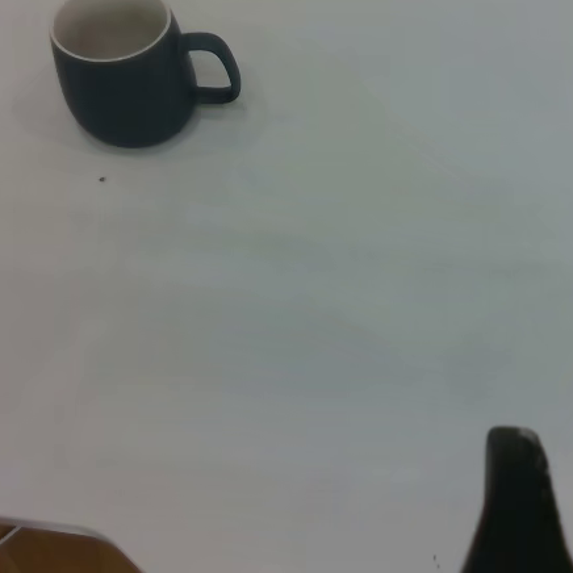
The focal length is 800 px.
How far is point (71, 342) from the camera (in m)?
0.52
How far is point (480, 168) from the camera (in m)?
0.61
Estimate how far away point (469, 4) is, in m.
0.70
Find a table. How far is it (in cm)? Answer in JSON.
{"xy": [494, 230], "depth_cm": 57.9}
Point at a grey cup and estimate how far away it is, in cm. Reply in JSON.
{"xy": [124, 75], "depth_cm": 54.2}
